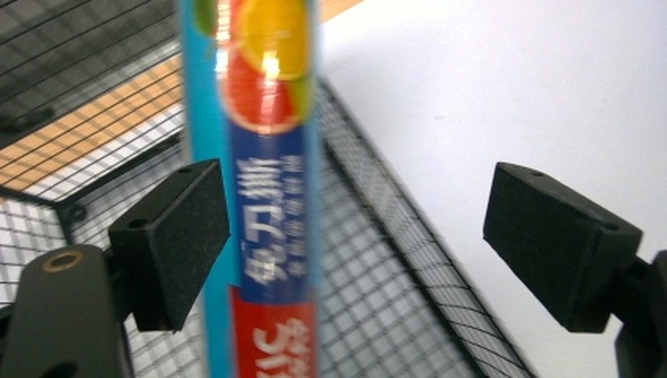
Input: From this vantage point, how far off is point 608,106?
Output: 26.3 cm.
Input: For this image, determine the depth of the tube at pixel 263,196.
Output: 13.2 cm.
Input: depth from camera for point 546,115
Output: 26.4 cm.
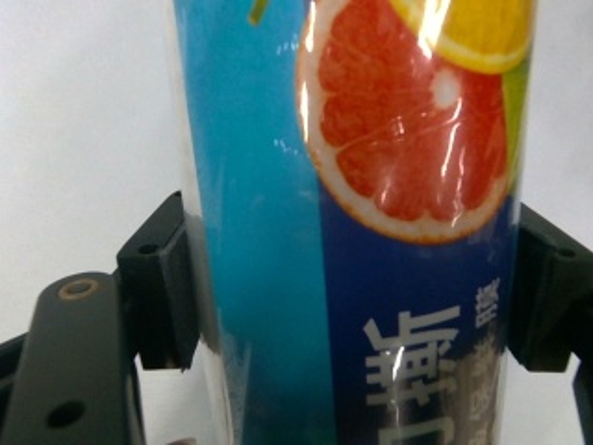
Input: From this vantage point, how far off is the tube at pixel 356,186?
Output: 6.0 cm.
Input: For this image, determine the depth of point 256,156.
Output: 6.1 cm.
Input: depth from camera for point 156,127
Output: 16.0 cm.
